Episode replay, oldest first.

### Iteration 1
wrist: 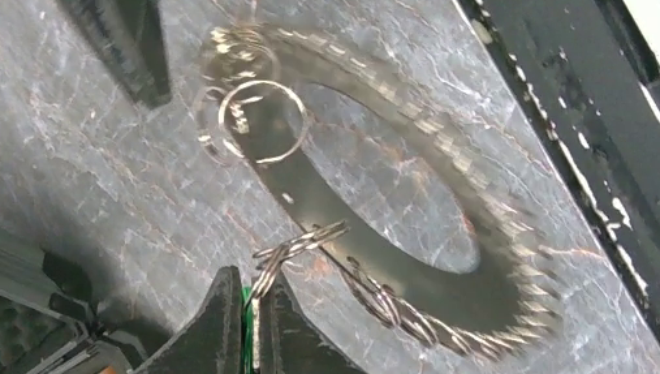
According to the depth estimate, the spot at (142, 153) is 36 cm from the camera.
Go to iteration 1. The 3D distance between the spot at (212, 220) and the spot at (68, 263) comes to 10 cm.
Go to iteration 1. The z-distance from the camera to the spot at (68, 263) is 34 cm.

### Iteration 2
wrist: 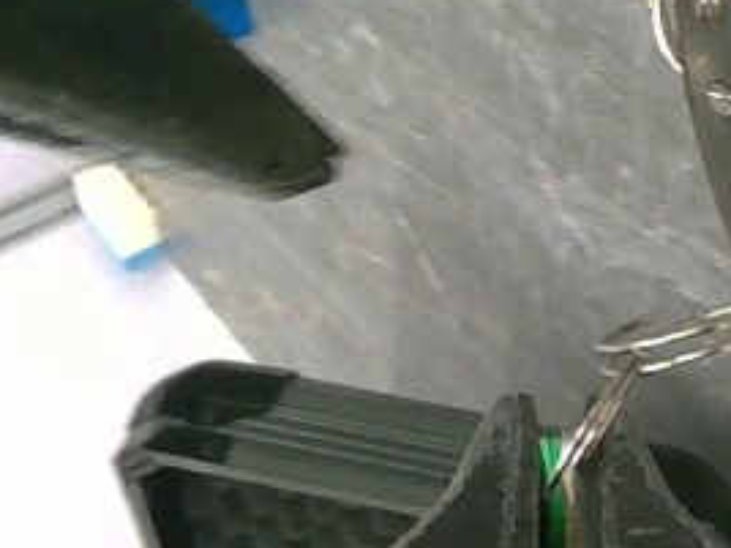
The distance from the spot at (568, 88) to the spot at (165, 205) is 55 cm.
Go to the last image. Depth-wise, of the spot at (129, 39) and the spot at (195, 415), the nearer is the spot at (129, 39).
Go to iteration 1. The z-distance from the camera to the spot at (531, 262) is 30 cm.
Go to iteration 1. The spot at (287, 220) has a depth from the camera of 33 cm.
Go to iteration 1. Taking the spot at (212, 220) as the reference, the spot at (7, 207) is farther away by 6 cm.
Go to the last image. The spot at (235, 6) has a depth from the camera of 61 cm.
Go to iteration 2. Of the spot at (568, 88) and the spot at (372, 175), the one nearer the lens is the spot at (568, 88).
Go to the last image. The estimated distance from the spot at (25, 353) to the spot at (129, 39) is 82 cm.
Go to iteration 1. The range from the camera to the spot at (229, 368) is 8 cm.
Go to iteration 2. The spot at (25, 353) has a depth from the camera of 95 cm.
